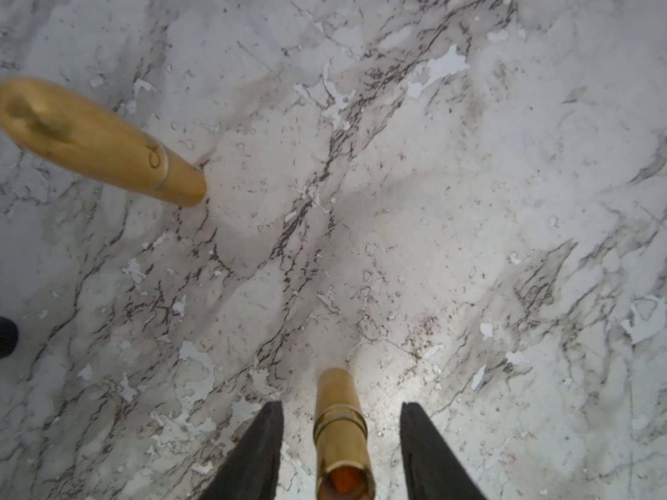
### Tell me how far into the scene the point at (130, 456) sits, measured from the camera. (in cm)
13 centimeters.

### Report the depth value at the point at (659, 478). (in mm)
The camera is 136 millimeters from the point at (659, 478).

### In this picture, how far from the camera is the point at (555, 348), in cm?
Looks like 13 centimeters.

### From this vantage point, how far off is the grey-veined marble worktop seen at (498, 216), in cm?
About 13 centimeters from the camera.

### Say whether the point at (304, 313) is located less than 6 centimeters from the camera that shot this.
no

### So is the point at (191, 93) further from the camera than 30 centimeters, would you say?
no

